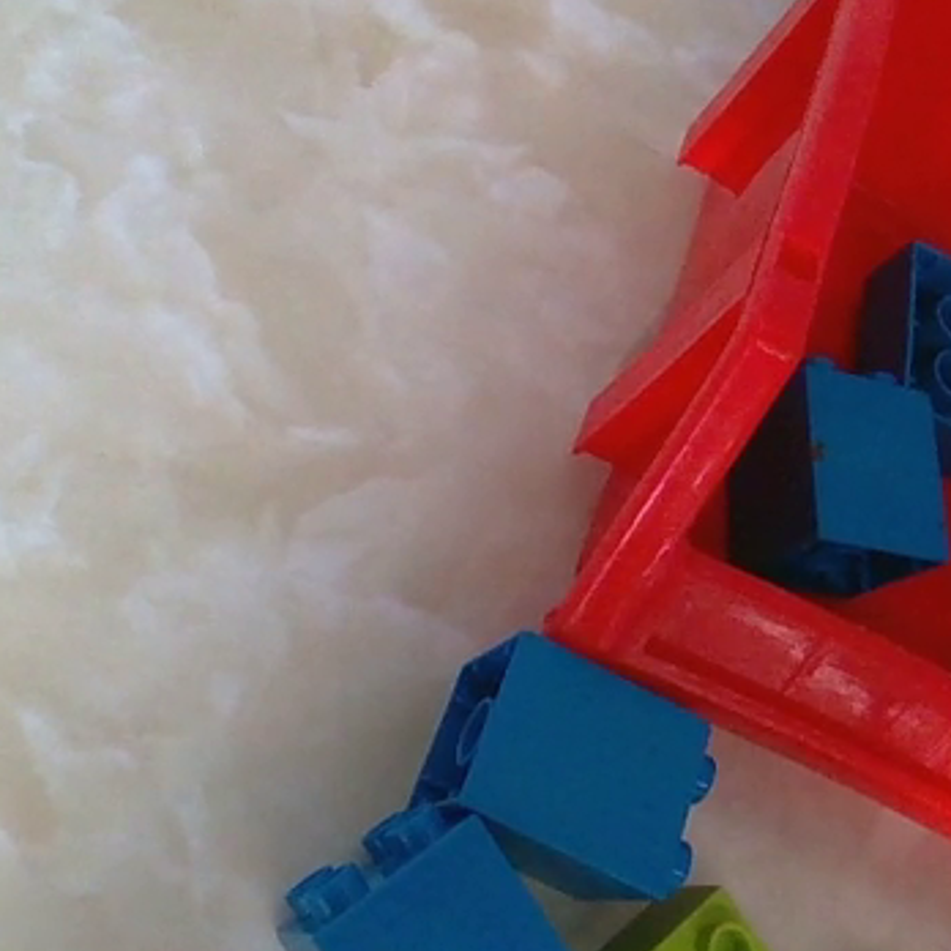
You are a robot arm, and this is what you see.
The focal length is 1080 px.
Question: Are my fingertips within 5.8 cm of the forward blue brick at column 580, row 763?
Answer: no

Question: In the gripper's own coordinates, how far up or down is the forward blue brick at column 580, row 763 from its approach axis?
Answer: down: 5.0 cm

